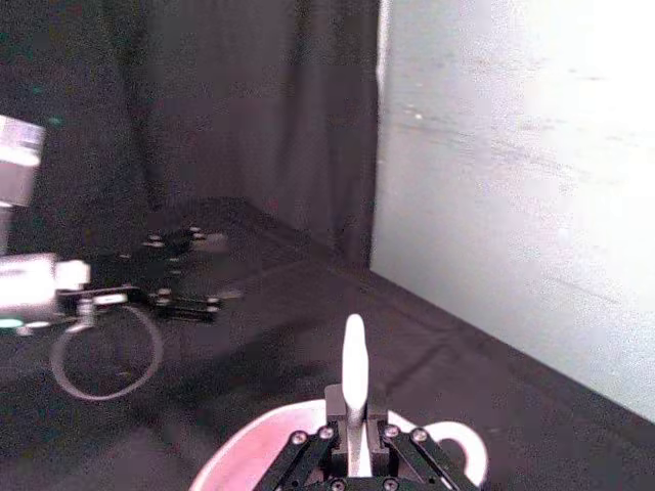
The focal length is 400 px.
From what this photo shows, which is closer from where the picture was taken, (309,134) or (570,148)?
(570,148)

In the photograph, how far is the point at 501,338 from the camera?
2.706 feet

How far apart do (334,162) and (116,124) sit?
44.2 cm

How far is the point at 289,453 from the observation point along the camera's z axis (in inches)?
4.56

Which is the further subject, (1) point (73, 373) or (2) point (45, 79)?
(2) point (45, 79)

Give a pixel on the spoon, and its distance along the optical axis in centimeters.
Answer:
(355, 381), 14.4 centimeters

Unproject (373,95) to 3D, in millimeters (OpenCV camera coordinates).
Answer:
(97, -317, 846)

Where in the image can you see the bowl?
[267, 451]

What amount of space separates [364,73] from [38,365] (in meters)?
0.74

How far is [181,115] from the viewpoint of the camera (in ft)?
2.52

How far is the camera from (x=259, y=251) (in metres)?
0.67

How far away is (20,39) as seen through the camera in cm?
59.1

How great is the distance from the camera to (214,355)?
0.45 metres

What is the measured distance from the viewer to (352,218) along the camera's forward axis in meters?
0.96

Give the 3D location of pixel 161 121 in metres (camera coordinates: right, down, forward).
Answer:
(-0.311, -0.235, 0.752)

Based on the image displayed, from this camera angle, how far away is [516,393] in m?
0.40

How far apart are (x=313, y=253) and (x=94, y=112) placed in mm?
446

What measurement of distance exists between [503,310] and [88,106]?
848 millimetres

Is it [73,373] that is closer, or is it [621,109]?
[73,373]
